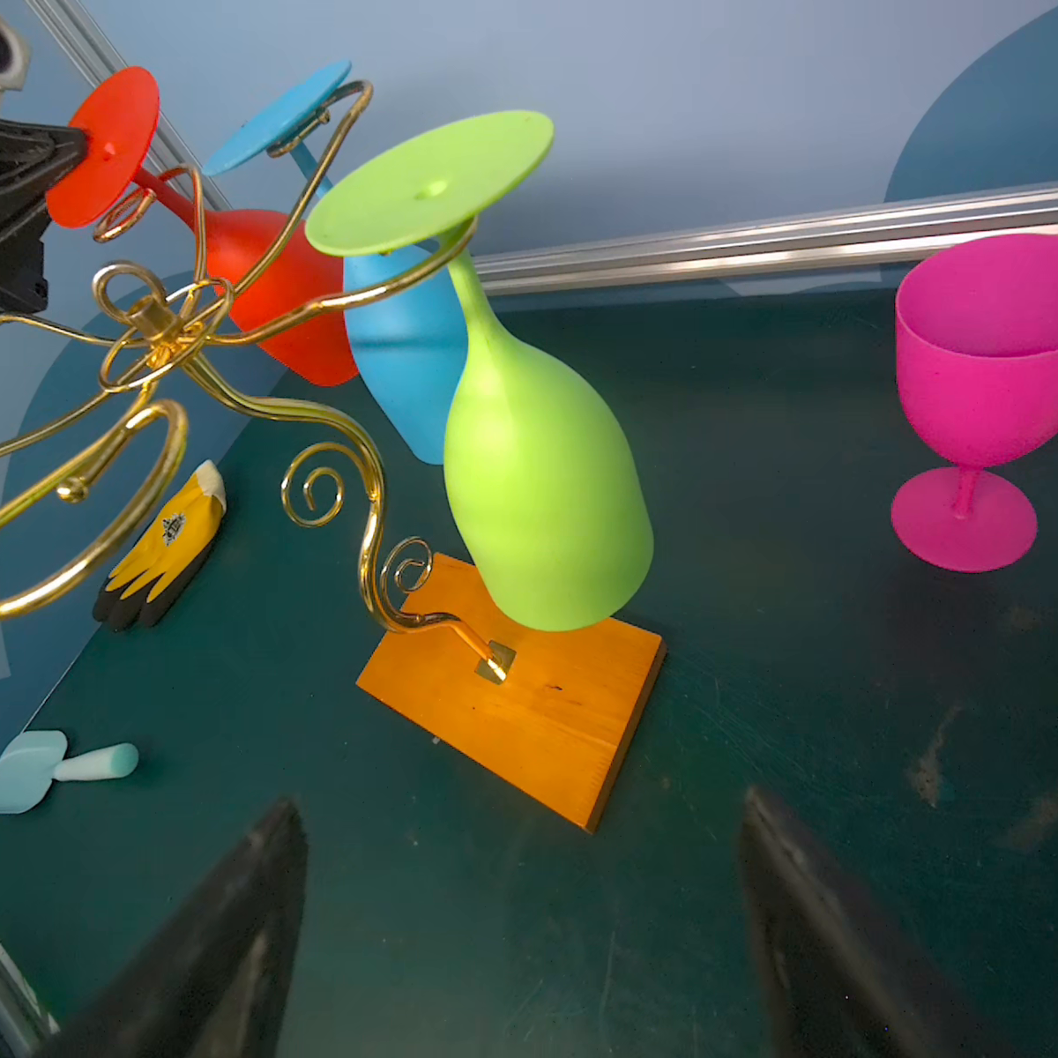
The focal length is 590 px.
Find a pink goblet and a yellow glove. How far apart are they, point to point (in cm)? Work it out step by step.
Pink goblet: pixel (1011, 306), depth ≈ 30.6 cm
Yellow glove: pixel (160, 567), depth ≈ 67.4 cm
Difference across the image ≈ 67.9 cm
Depth difference = 67.4 - 30.6 = 36.8 cm
Straight-line distance = √(difference across the image² + depth difference²) = √(67.9² + 36.8²) = 77.2 cm
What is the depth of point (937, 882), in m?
0.288
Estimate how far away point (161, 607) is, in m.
0.654
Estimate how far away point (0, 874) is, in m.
0.536
